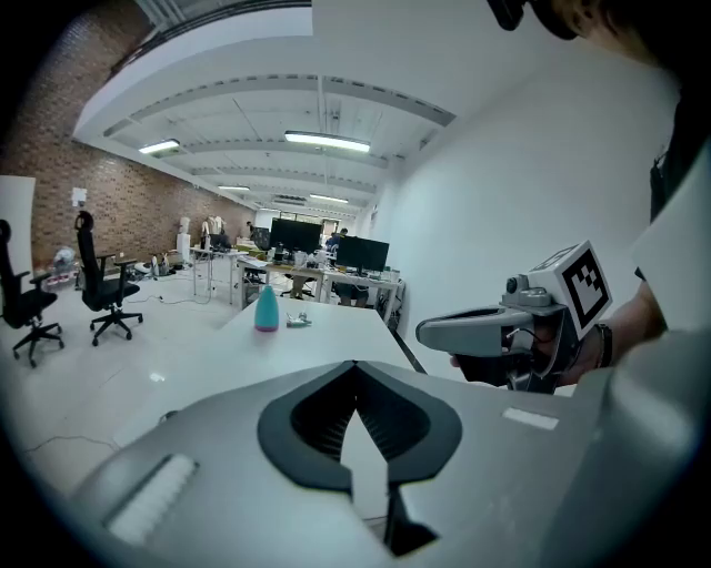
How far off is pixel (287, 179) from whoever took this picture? Roughly 13 feet from the viewpoint.
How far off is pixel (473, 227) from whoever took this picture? Roughly 3 feet from the viewpoint.
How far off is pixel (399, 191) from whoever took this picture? Roughly 8 feet from the viewpoint.
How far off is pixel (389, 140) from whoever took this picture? Roughly 7 feet from the viewpoint.
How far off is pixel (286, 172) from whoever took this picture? Roughly 13 feet from the viewpoint.
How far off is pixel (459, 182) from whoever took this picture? Roughly 4 feet from the viewpoint.
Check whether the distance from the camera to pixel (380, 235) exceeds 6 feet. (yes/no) yes
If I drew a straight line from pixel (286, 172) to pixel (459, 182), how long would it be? They're about 14 feet apart.
